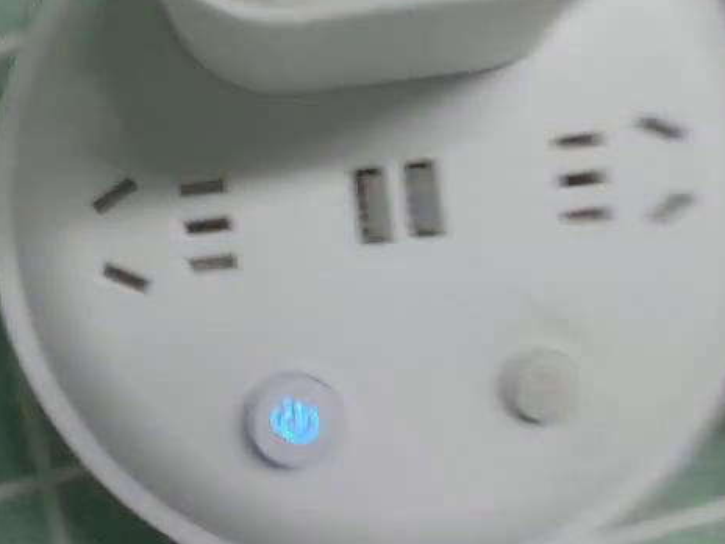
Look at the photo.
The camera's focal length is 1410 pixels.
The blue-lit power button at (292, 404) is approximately 1.7 cm in width.
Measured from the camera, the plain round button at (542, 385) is 24.6 cm away.
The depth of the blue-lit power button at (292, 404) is 24.1 cm.
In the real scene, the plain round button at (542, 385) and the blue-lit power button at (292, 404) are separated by 4.4 cm, point to point.
